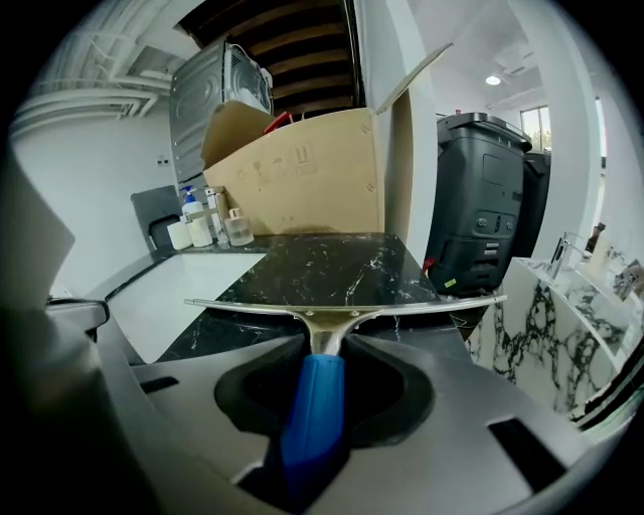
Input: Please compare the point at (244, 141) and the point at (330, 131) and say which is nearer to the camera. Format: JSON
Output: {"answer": "point at (330, 131)"}
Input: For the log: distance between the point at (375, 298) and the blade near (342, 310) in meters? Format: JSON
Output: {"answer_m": 0.055}
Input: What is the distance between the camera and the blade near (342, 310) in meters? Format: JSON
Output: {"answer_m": 0.140}
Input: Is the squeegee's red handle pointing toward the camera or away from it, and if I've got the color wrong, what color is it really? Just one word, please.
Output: Blue
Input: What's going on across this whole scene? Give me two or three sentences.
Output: A wide, rounded view looks out over a gripper holding a squeegee toward a black marbled surface. An open cardboard box and a group of bottles and containers sit at the back of it. To the right, past a white wall edge, there are large dark bins and a white surface with bold black veining.
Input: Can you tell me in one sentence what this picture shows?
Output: A gripper holds a blue-handled squeegee in front of a black marbled surface with a cardboard box and some bottles on it.
